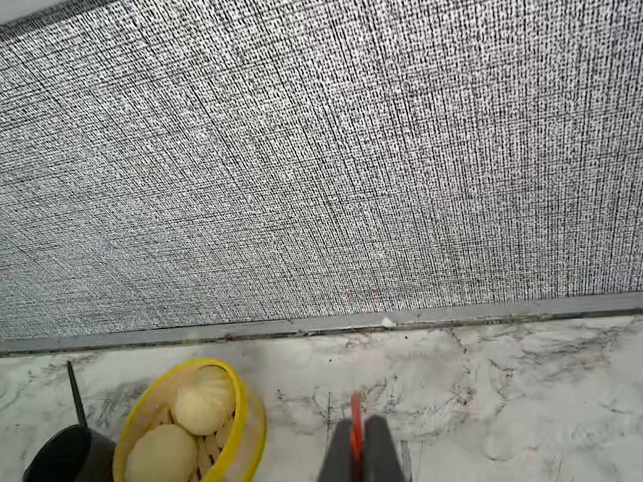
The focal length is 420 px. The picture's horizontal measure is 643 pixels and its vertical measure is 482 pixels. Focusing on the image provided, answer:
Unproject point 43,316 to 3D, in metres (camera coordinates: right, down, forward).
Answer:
(-0.487, 0.120, 0.798)

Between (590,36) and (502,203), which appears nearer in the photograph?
(590,36)

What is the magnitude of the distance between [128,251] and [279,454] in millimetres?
327

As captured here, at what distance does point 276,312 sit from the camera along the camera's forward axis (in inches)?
25.51

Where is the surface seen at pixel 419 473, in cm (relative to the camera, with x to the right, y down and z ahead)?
(10.5, 22.7, 44.7)

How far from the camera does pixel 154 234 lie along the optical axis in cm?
57.7

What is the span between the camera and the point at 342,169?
43.8cm

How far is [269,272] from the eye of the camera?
584mm

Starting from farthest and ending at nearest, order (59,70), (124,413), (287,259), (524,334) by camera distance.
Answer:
(124,413) → (287,259) → (524,334) → (59,70)

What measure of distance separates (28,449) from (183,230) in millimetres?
405

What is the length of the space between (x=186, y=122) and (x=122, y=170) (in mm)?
118

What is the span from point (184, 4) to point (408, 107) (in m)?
0.208

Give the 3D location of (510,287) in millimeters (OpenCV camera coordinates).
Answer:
(241, 53, 512)

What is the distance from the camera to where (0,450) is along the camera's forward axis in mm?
693

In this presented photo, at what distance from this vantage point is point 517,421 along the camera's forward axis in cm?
43.8

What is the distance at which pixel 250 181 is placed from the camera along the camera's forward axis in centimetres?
47.4

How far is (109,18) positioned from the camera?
0.371 metres

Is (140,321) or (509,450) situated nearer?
(509,450)

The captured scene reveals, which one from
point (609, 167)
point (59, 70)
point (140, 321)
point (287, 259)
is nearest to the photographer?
point (609, 167)

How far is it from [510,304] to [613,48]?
0.311 metres

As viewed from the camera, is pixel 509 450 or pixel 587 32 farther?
pixel 509 450

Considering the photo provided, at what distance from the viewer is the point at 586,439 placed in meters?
0.405

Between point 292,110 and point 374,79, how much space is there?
8.6 centimetres
